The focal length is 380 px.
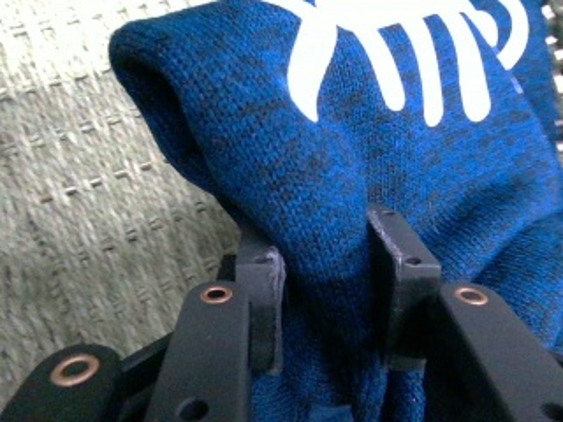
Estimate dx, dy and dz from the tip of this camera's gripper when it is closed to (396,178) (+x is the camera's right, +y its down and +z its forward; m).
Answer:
(0.023, -0.017, 0.000)

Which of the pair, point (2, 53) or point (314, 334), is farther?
point (2, 53)

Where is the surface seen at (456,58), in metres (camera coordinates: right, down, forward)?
(0.061, -0.053, 0.131)

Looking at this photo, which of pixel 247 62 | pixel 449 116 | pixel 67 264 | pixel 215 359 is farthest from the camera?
pixel 67 264

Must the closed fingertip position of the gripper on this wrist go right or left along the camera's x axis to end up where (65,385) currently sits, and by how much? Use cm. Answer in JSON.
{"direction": "left", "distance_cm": 4.1}

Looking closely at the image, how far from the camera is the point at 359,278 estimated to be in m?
0.087

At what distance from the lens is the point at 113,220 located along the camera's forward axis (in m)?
0.167

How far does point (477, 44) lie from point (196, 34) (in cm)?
10.9

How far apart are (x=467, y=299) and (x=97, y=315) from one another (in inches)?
5.75

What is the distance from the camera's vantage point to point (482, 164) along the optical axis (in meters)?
0.136

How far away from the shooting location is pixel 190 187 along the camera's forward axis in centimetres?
17.6

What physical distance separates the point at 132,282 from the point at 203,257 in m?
0.031

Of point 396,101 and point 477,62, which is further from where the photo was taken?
point 477,62

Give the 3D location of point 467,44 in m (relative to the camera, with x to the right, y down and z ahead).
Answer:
(0.066, -0.059, 0.134)

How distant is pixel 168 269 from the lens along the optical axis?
0.555 feet

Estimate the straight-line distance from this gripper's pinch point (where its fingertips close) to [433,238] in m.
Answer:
0.038

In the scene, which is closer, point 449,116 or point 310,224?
point 310,224

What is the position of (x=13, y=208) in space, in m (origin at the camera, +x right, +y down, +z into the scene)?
(-0.111, -0.001, 0.158)

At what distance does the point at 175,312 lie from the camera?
168mm

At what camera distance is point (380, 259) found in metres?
0.083

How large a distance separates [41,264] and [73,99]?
0.073 metres

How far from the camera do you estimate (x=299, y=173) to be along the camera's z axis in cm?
8.2

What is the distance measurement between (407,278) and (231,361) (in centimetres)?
3.9

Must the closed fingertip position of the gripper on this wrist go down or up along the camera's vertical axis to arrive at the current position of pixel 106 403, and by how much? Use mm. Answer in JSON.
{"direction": "down", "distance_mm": 18}

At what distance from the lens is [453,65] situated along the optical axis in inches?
5.10

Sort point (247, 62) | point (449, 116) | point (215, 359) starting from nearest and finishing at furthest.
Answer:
1. point (215, 359)
2. point (247, 62)
3. point (449, 116)

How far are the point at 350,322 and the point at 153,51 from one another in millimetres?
72
